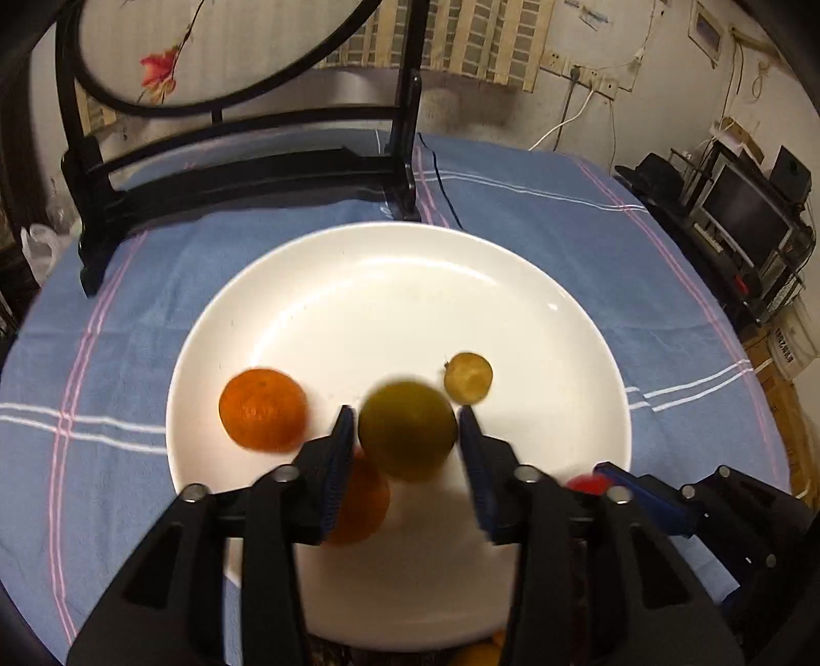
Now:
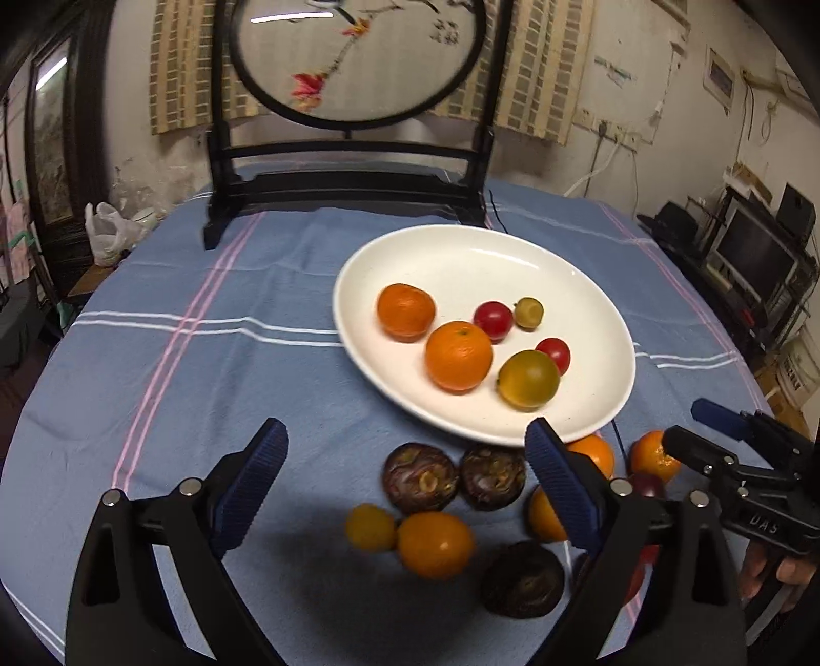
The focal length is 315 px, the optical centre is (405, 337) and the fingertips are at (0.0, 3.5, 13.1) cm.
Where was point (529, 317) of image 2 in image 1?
[466, 393]
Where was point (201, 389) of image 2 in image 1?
[82, 519]
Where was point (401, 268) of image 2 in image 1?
[284, 309]
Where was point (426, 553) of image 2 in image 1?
out of view
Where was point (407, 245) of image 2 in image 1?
[291, 269]
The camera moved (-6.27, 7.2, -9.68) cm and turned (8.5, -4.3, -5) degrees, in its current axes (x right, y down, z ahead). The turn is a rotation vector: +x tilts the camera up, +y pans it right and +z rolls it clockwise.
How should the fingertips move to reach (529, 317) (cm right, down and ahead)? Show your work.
Match in image 1: (466, 393)
Lens distortion: small
Without the rotation = (466, 393) rotated by (-8.5, 4.3, 5) degrees = (486, 451)
Parallax in y = 451 - 317 = 134 px
Pixels from centre = 451 - 337 = 114 px
Depth = (focal length * move down - pixels from centre * move ahead) / parallax = (315 * 7.2 - 114 * (-9.68)) / 134 = (2268 - (-1103.52)) / 134 = 3371.52 / 134 = 25.2 cm
Right of the camera ≈ 10.4 cm
Down from the camera ≈ -1.6 cm
From the fingertips = (right, down, depth) - fingertips = (10.4, -1.6, 25.2) - (0.0, 3.5, 13.1) = (10.4, -5.1, 12.1) cm
Would closing now pinch that exact spot? no
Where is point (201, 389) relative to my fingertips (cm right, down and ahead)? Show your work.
Match in image 1: (82, 519)
Lens distortion: too large to triangulate
Depth ≈ 18.8 cm
Right of the camera ≈ -14.5 cm
Down from the camera ≈ 3.7 cm
From the fingertips = (right, down, depth) - fingertips = (-14.5, 3.7, 18.8) - (0.0, 3.5, 13.1) = (-14.5, 0.2, 5.7) cm
Would closing now pinch that exact spot? no
